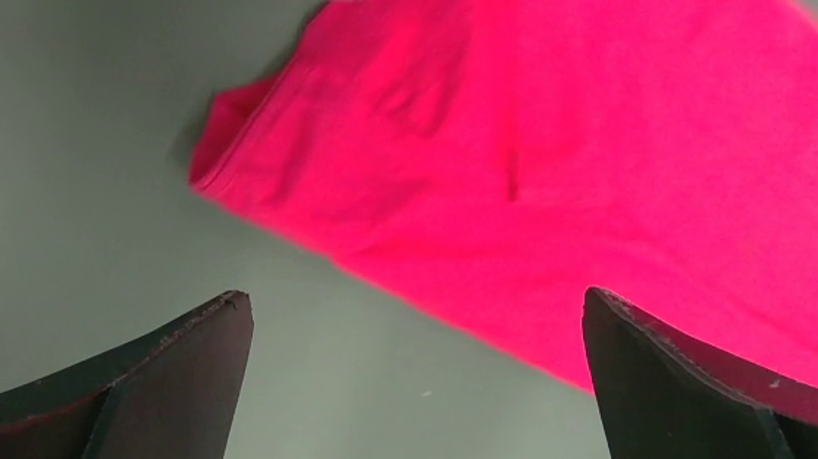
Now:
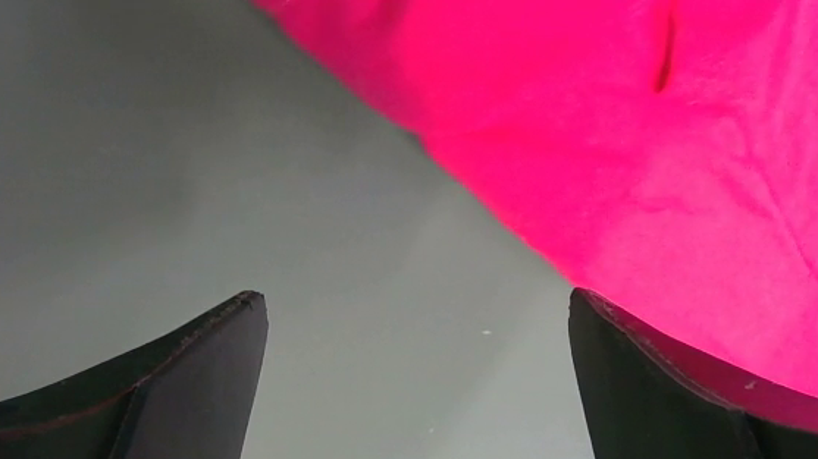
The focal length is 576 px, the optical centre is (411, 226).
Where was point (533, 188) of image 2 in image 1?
[427, 280]
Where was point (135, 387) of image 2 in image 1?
on the gripper
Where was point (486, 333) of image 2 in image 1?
[415, 390]
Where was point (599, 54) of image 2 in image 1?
[459, 183]
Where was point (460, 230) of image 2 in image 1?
[374, 315]
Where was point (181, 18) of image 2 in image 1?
[164, 210]
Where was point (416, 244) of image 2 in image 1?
[340, 327]
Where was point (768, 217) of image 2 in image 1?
[676, 279]
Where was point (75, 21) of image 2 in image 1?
[108, 221]
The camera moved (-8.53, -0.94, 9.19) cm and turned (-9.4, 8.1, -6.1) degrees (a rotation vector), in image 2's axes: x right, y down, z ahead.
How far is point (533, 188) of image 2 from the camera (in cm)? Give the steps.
Match in image 1: (427, 280)
Lens distortion: small
Corrected for the turn = (427, 280) rotated by (9.4, -8.1, 6.1) degrees = (344, 182)
Parallax in x = 344 − 533 = -189 px
Pixels from centre = 344 − 411 = -67 px
Depth = (focal length × move right − pixels from centre × move ahead) / parallax = (576 × (-8.53) − (-67) × 9.19) / (-189) = (-4913.28 − (-615.73)) / (-189) = -4297.55 / (-189) = 22.7 cm
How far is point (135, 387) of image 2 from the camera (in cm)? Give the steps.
Match in image 1: it moves with the camera, so can't triangulate
Depth by eye ≈ 8.3 cm
